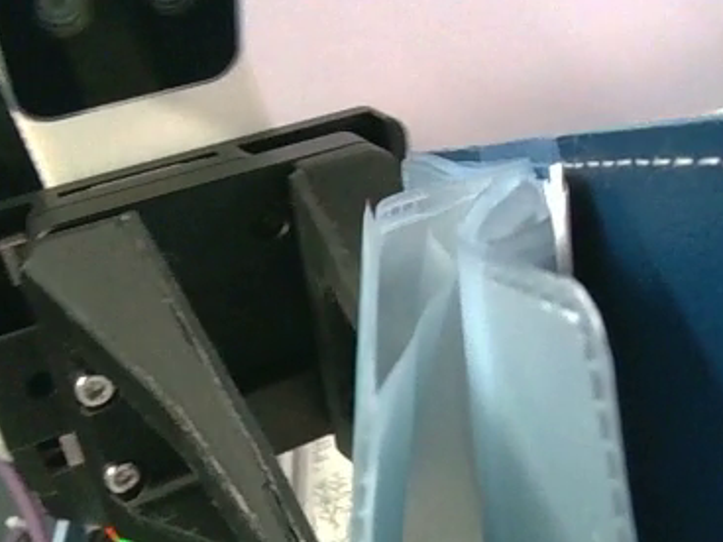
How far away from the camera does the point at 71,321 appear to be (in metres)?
0.137

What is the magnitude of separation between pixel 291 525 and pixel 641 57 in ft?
1.898

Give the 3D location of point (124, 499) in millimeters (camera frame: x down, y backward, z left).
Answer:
(44, -160, 46)

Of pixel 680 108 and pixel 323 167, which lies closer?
pixel 323 167

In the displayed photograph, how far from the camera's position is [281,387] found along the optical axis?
18.9cm

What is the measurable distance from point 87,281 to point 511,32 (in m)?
0.515

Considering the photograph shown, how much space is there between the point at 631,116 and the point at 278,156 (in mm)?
537

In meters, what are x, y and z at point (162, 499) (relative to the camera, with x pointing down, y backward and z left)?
(0.043, -0.157, 0.038)

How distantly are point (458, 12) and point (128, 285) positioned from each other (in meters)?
0.499

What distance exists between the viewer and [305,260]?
0.565 feet

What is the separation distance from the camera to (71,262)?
143 mm

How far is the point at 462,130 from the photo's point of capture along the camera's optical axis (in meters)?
0.658

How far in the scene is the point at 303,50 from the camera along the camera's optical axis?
0.611 metres

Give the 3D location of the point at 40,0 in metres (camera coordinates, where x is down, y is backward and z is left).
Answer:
(-0.043, -0.137, 0.052)

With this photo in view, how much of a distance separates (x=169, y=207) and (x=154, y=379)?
1.72 inches

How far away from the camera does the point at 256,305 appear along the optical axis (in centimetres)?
17.9

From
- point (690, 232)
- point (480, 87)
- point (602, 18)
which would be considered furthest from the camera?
point (480, 87)

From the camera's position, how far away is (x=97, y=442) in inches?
6.42

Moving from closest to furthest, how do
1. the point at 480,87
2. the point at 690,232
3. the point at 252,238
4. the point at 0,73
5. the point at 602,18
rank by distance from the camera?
1. the point at 690,232
2. the point at 0,73
3. the point at 252,238
4. the point at 602,18
5. the point at 480,87

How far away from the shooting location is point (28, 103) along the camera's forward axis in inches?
5.92

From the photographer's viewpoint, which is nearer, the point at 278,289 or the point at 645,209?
the point at 645,209

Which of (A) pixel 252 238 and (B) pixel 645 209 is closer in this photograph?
(B) pixel 645 209

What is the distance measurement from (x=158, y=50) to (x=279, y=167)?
31mm
